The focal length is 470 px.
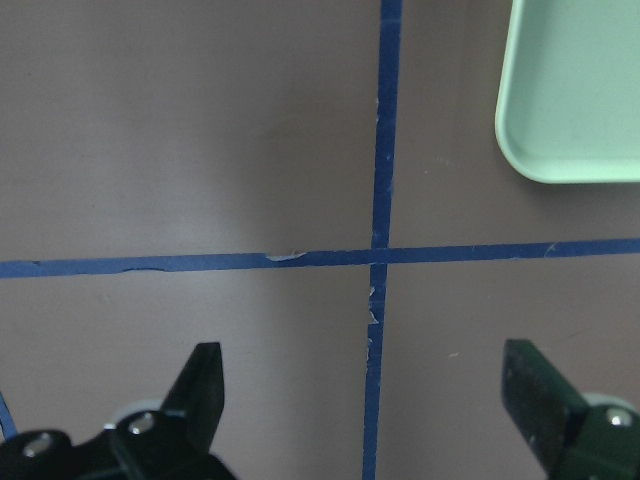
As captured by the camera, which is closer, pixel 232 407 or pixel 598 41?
pixel 598 41

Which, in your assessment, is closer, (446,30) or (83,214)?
(446,30)

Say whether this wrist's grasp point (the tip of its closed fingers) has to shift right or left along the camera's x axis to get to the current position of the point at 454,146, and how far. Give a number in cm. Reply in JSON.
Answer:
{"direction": "right", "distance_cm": 5.3}

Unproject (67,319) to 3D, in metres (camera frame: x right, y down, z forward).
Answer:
(-0.151, 0.047, 0.270)

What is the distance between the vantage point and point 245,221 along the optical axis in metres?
0.251

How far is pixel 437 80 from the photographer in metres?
0.226

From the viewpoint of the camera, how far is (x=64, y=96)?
0.717 ft

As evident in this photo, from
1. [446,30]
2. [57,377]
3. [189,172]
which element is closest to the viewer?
[446,30]

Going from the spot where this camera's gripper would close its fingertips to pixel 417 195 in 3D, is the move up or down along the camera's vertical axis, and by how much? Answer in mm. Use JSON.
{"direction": "up", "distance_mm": 62}

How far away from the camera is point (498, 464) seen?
34.7 cm

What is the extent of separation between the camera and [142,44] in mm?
211

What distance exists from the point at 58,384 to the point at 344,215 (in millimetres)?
207

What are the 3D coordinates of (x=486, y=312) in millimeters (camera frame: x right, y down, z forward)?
(97, 45, 287)

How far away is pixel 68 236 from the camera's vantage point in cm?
24.9

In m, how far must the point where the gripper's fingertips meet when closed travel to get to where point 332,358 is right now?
0.140

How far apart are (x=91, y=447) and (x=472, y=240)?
21.6 centimetres

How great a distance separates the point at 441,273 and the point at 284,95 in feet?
0.437

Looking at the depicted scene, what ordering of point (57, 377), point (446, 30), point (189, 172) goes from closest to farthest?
point (446, 30), point (189, 172), point (57, 377)

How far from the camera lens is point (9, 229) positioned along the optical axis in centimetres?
24.5

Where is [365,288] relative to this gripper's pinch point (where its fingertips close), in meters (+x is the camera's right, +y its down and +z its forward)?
(0.010, -0.009, 0.115)

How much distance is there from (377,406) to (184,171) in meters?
0.197

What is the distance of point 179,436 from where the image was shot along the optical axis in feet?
0.325

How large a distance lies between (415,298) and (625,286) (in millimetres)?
130

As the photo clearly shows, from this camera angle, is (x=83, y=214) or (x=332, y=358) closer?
(x=83, y=214)

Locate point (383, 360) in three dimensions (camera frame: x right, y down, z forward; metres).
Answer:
(0.035, 0.078, 0.297)

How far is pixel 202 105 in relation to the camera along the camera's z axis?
22.4cm

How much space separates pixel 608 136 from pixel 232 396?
0.265 m
